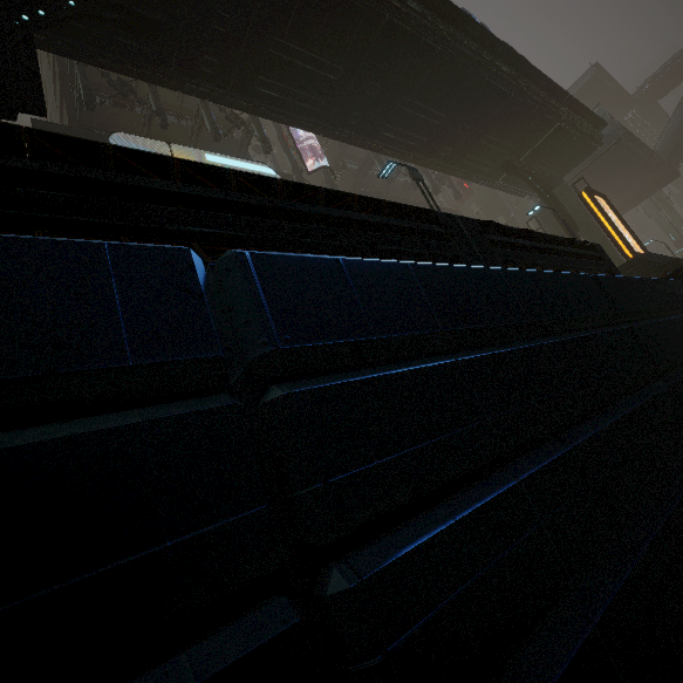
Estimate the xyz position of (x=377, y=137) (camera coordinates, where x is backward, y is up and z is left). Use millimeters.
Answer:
(-16899, 8972, -1536)

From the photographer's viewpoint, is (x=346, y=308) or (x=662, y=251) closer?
(x=346, y=308)

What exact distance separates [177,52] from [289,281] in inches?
501

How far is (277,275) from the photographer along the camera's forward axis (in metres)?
2.36

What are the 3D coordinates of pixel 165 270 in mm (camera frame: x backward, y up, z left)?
(-1951, 374, 931)

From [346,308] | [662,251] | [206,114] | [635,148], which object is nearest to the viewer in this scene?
[346,308]

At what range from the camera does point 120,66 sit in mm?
11485

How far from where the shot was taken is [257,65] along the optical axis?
12.3m

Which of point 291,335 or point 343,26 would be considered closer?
point 291,335

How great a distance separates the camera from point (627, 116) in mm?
54099

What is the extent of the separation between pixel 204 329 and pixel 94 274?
1.81ft

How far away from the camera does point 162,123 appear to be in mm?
16399

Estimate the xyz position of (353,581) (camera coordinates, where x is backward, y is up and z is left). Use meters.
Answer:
(-1.69, -1.10, -0.05)

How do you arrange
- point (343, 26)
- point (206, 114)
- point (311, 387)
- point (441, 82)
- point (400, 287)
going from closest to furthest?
point (311, 387), point (400, 287), point (343, 26), point (441, 82), point (206, 114)

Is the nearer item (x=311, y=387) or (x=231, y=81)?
(x=311, y=387)

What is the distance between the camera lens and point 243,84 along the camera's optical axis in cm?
1266

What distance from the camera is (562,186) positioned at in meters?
22.7

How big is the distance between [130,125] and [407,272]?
21.4 meters

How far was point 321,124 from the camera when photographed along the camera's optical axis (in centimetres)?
1519

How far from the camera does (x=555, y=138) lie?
2202cm

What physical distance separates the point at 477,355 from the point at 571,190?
24457 millimetres

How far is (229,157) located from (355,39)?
9044 millimetres

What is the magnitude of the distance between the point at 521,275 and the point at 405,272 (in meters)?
2.03
